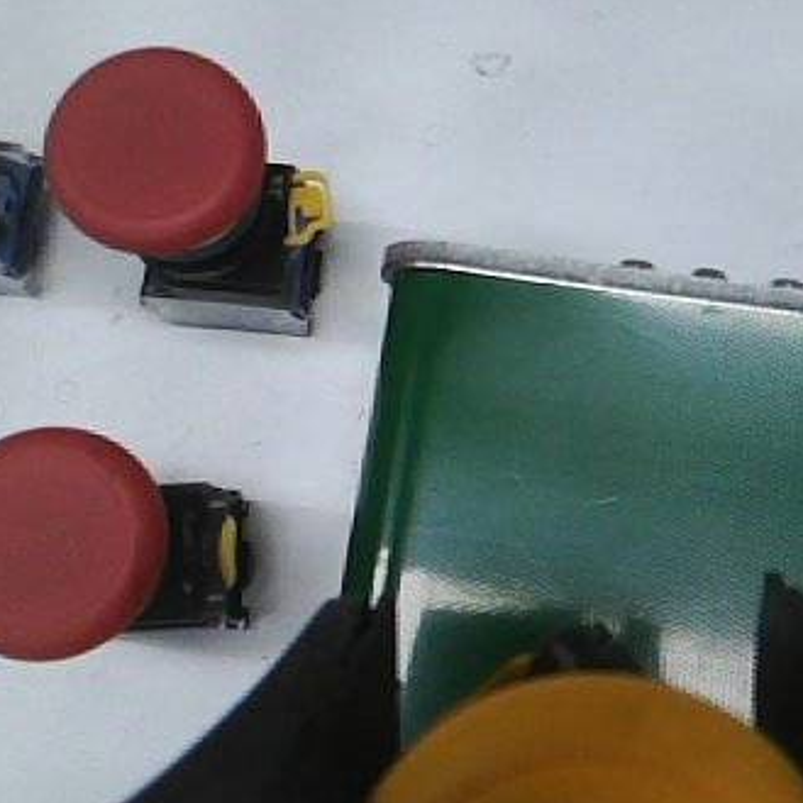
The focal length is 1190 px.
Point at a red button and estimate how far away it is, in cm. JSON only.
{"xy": [50, 525], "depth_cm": 19.6}
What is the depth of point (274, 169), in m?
0.25
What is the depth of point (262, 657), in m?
0.27
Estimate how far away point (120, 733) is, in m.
0.26
